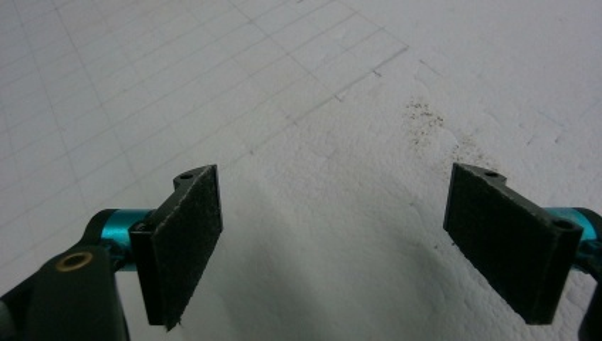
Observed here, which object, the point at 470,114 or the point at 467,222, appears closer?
the point at 467,222

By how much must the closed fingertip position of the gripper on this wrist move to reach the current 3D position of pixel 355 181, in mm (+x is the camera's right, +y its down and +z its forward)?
(13, -2, 11)

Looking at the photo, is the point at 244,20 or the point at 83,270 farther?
the point at 244,20

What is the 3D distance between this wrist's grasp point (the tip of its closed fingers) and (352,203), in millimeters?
14

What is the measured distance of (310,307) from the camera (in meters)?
0.102

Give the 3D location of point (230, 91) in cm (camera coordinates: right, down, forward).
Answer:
(-3.5, -4.0, 15.6)

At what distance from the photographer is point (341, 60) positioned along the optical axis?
0.157 m

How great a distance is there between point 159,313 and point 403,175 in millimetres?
95

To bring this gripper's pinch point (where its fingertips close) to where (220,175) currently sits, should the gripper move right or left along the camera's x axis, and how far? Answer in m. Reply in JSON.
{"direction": "left", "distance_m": 0.043}

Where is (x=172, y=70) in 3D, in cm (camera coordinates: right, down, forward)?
(-7.0, -5.5, 16.9)

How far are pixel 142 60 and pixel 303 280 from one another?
0.154m

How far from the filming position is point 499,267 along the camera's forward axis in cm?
7.4

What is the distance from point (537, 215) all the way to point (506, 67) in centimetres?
10.7

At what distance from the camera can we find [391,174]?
0.403 ft

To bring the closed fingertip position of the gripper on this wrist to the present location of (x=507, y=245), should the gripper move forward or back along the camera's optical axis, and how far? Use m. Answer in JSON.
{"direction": "back", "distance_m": 0.042}

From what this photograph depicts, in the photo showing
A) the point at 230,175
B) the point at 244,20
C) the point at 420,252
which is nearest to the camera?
the point at 420,252

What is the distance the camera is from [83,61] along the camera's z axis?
0.184 meters

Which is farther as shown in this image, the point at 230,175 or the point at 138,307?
the point at 230,175

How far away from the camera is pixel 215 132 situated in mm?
144

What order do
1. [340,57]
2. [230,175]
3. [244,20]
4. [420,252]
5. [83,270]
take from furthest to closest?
[244,20] → [340,57] → [230,175] → [420,252] → [83,270]

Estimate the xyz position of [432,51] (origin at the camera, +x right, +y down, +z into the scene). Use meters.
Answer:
(0.065, -0.059, 0.152)

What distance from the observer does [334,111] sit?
141 millimetres

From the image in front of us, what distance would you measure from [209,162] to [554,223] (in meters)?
0.118

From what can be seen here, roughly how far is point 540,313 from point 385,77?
0.367 ft

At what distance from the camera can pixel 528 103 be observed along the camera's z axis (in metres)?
0.131

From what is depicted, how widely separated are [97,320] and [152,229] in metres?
0.021

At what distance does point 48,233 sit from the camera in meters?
0.128
